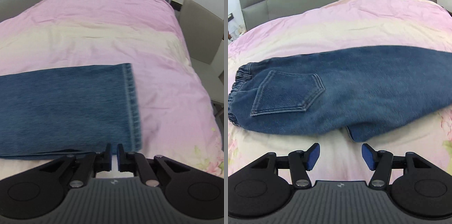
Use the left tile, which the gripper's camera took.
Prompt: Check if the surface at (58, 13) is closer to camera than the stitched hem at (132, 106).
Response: no

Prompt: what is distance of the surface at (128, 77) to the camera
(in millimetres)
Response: 248mm.

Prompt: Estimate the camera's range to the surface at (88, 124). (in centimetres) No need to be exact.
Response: About 22cm.

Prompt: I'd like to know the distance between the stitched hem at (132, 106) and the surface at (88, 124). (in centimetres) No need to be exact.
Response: ~9cm

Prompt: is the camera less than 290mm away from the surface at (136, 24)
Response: no

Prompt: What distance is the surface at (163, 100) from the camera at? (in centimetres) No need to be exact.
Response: 27cm or so.

